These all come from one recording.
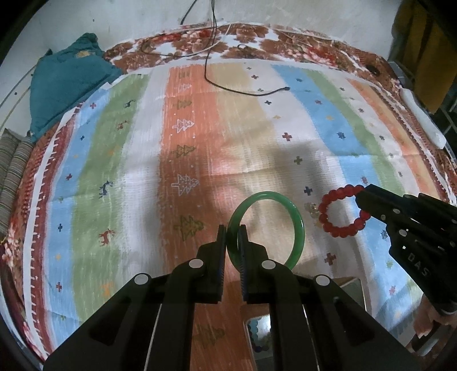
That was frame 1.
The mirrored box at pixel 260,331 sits one hundred sixty-seven millimetres from the camera.
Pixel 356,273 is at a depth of one hundred ninety-nine millimetres.
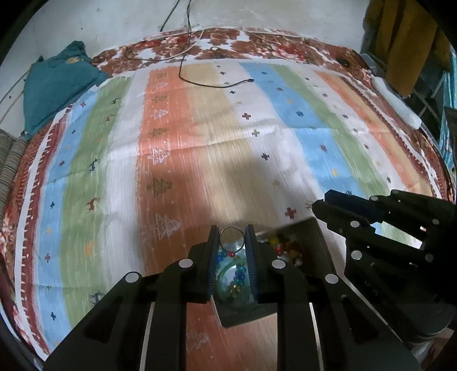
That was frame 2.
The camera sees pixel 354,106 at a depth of four hundred eighty-one millimetres.
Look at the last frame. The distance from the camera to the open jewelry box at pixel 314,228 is one hundred ninety-five millimetres.
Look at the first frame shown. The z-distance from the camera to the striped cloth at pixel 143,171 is two hundred fifty-eight millimetres.
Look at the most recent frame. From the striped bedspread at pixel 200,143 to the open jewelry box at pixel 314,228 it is two hundred forty-one millimetres.
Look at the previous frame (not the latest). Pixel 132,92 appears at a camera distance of three hundred sixty-four millimetres.
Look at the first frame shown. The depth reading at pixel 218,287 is sixty-eight millimetres.
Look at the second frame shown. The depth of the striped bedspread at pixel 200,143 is three hundred sixteen millimetres.
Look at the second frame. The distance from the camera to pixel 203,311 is one hundred eighty-one millimetres.
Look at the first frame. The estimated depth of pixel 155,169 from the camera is two hundred sixty-two millimetres.
